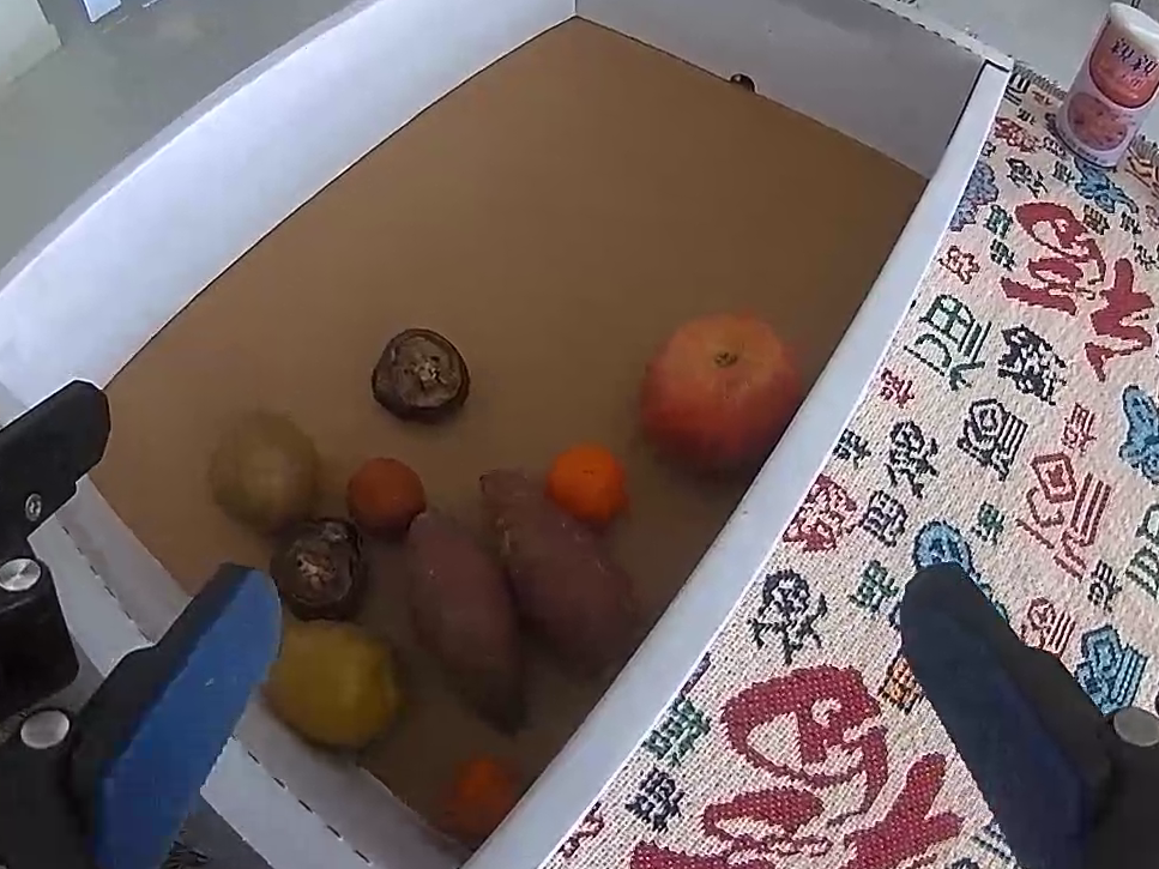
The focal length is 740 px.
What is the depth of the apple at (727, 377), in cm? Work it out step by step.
True size ≈ 6.7 cm
Edge pixels: (674, 459), (765, 321)
Size in the image = sqrt((765 - 674)^2 + (459 - 321)^2) = 165 px
Depth = focal length * true size / size in the image = 740 * 6.7 / 165 = 30.0 cm
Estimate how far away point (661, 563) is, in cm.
29.4
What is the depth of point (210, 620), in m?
0.089
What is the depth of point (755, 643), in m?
0.280
